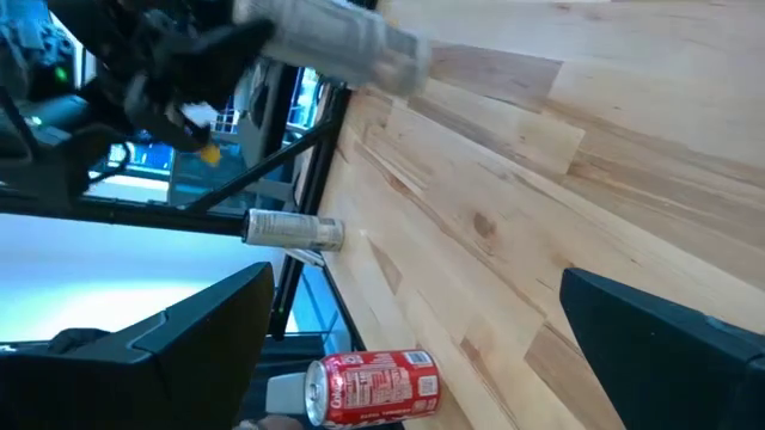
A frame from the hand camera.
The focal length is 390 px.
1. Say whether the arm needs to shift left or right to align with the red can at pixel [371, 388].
left
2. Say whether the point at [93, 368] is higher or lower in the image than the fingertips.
lower
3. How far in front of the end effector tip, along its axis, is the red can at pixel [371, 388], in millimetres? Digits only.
175
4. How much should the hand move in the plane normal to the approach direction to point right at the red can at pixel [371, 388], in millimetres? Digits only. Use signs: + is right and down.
[-26, 213]
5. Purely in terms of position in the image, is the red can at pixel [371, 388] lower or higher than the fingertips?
lower
